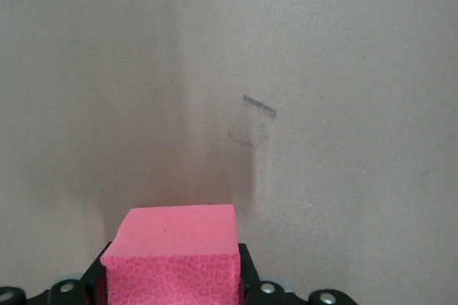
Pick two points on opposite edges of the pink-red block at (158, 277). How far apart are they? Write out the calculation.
True size ≈ 5.3 cm
Opposite edges: (107, 279), (239, 274)
Size in pixels = √((239 - 107)² + (279 - 274)²) = 132 px
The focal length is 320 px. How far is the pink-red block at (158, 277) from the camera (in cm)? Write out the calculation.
Distance from the camera = focal length × true size / size in pixels = 320 × 5.3 / 132 = 12.8 cm
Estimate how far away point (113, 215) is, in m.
0.185
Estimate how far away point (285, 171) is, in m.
0.177
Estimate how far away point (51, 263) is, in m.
0.192
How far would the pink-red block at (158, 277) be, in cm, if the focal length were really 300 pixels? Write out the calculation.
Distance from the camera = focal length × true size / size in pixels = 300 × 5.3 / 132 = 12.0 cm
